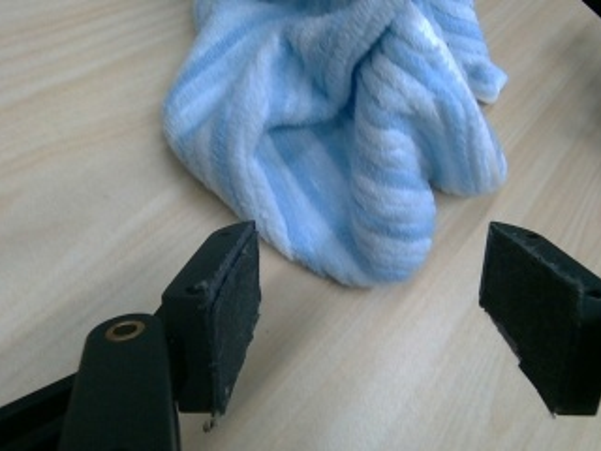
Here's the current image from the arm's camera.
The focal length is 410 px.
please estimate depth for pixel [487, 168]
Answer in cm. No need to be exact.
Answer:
16
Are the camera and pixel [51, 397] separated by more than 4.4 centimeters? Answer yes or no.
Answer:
yes
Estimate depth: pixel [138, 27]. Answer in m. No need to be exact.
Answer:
0.19
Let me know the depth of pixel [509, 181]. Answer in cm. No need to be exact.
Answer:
22
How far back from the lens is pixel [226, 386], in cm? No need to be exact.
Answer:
8
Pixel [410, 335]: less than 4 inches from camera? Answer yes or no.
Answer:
no
